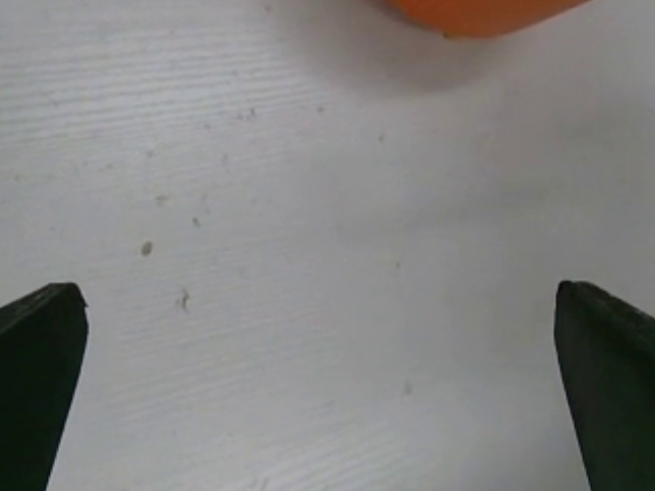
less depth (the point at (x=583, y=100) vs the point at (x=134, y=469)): The point at (x=134, y=469).
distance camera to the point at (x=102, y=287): 32.6 cm.
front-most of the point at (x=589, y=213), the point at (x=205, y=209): The point at (x=205, y=209).
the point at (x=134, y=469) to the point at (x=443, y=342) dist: 16.1 cm.
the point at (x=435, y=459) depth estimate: 39.3 cm.
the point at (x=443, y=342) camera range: 40.0 cm.
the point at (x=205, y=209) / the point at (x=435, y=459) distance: 16.8 cm.
